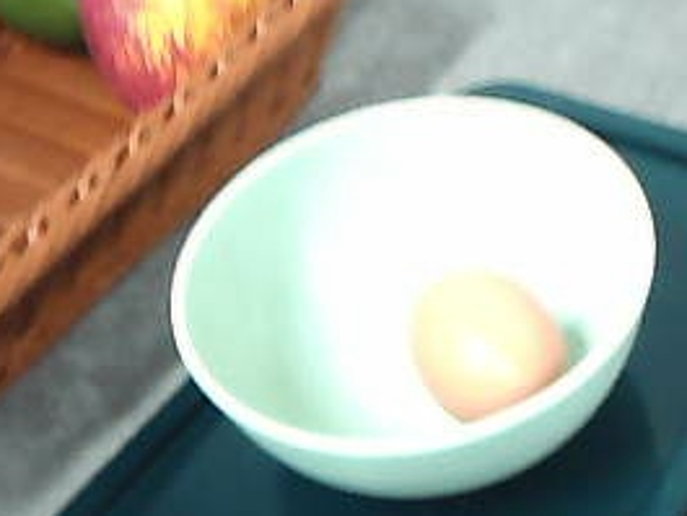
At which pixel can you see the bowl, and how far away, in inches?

302,307, 14.4in

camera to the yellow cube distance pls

I can't tell, because I don't see any yellow cube.

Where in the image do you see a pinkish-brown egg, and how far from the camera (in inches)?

486,343, 13.2in

